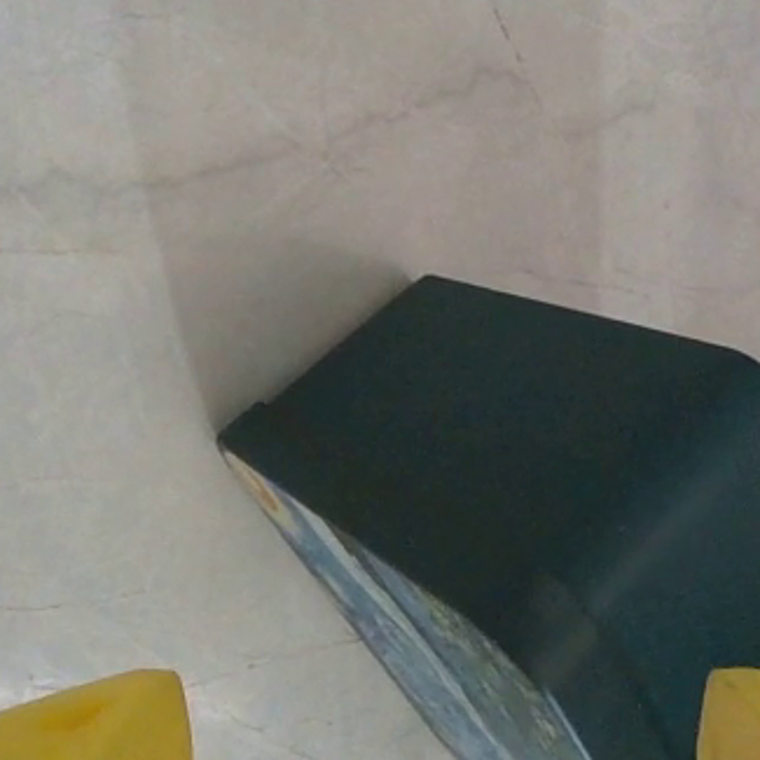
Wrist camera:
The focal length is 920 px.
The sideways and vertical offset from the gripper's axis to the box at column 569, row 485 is 1 inch to the right and 1 inch down.
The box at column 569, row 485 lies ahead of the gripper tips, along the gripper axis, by 3 inches.
